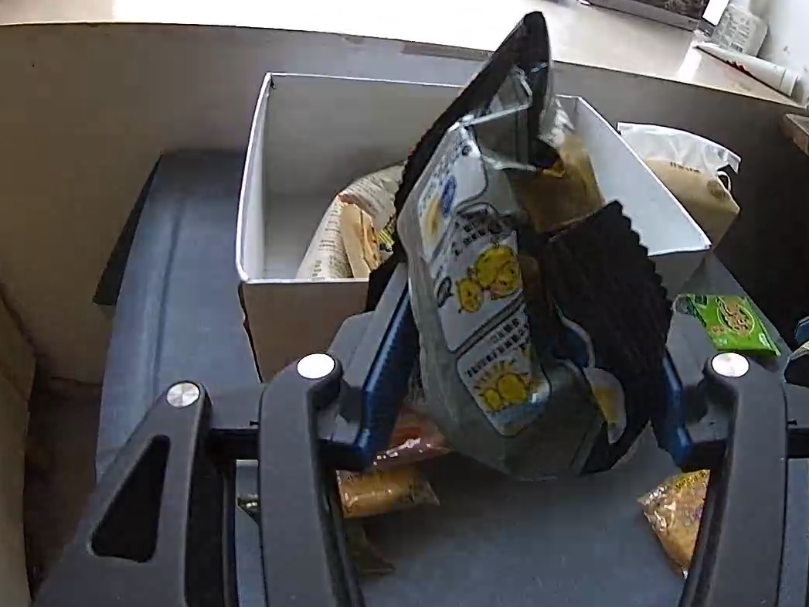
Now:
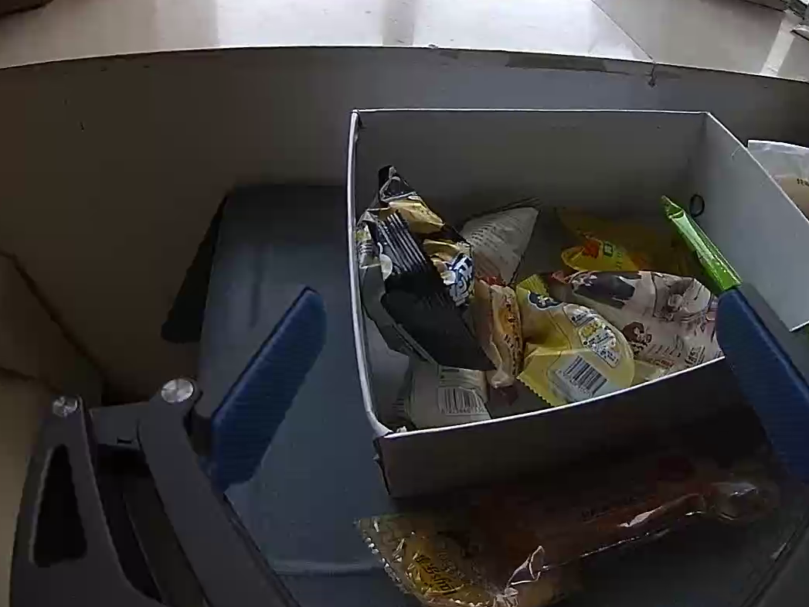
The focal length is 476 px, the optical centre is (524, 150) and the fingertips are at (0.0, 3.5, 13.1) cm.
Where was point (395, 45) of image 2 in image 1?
[309, 29]
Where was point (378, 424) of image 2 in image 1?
[244, 275]
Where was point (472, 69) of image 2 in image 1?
[372, 53]
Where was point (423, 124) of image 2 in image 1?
[324, 89]
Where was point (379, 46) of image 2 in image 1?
[295, 29]
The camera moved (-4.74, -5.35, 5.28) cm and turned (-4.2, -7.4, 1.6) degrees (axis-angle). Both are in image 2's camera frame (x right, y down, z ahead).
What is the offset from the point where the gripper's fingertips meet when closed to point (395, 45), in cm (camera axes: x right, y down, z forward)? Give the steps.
Match in image 1: (309, 29)
Lens distortion: too large to triangulate
Estimated depth ≈ 34.7 cm
Right of the camera ≈ -9.8 cm
Down from the camera ≈ -8.0 cm
From the fingertips = (right, down, depth) - fingertips = (-9.8, -8.0, 34.7) - (0.0, 3.5, 13.1) = (-9.8, -11.5, 21.6) cm
Between the fingers? no
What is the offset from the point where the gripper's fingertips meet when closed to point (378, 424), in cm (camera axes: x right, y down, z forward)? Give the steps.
Match in image 1: (244, 275)
Lens distortion: too large to triangulate
Estimated depth ≈ 14.1 cm
Right of the camera ≈ -5.1 cm
Down from the camera ≈ 9.6 cm
From the fingertips = (right, down, depth) - fingertips = (-5.1, 9.6, 14.1) - (0.0, 3.5, 13.1) = (-5.1, 6.1, 1.0) cm
Between the fingers? no
